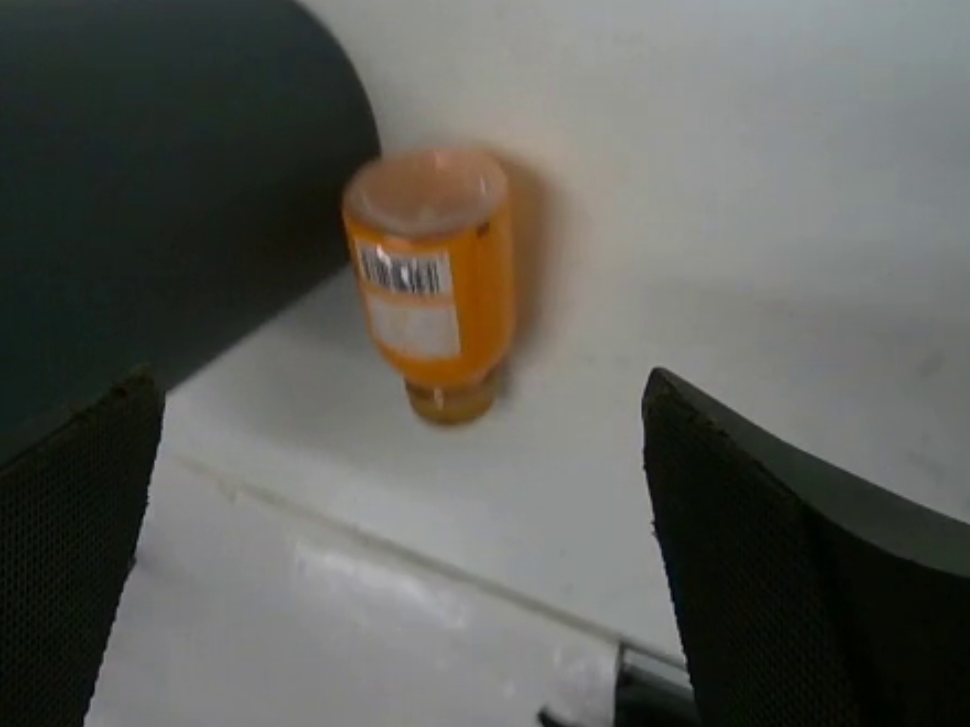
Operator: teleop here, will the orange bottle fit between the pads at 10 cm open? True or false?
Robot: True
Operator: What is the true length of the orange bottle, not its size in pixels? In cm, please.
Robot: About 11.7 cm.
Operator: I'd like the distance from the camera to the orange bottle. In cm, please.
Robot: I'd say 31.0 cm.
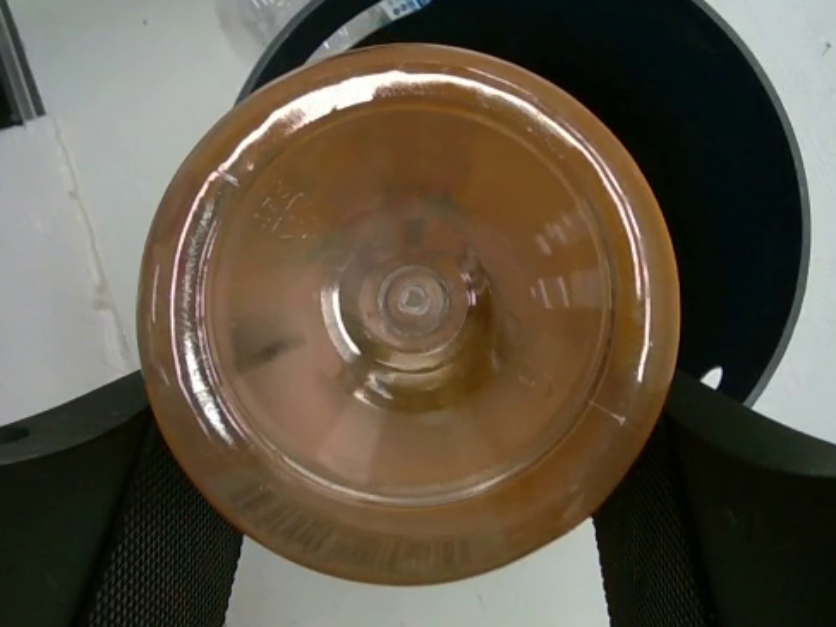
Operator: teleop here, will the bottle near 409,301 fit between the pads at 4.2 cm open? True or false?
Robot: False
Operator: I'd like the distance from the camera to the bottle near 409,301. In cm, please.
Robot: I'd say 9.2 cm.
